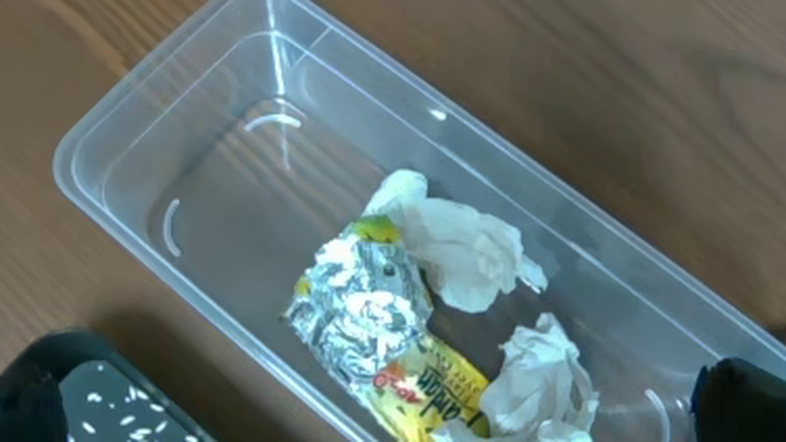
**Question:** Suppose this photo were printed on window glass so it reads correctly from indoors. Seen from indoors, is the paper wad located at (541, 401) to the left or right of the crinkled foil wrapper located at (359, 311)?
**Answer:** right

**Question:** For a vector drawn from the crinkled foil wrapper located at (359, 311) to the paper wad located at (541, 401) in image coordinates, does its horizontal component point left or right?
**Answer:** right

